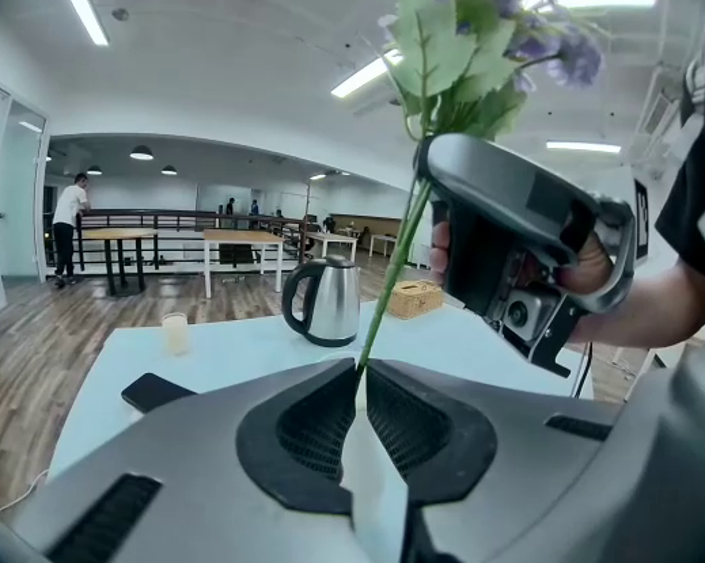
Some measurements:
> Say the depth of the steel kettle @ 328,301. [centimetres] Just the number.
49.1
> Is the wooden box @ 414,299 farther from the camera than the small cup @ 174,331, or is it the other way around?
wooden box
> Please report the distance between the lens and the spot at pixel 179,153. [centimetres] Just the number.
304.8
> How much distance separates the camera from the spot at pixel 193,280, in centimetres? Just the number.
256.0
> Estimate how far the small cup @ 174,331 lies from the wooden box @ 414,299 in the physical scene. [centimetres] Just the number.
69.0
> the spot at pixel 311,314 vs the spot at pixel 453,141, which is further away
spot at pixel 311,314
> Camera-to-spot at pixel 317,95 range, in centimetres? Just the number.
273.4
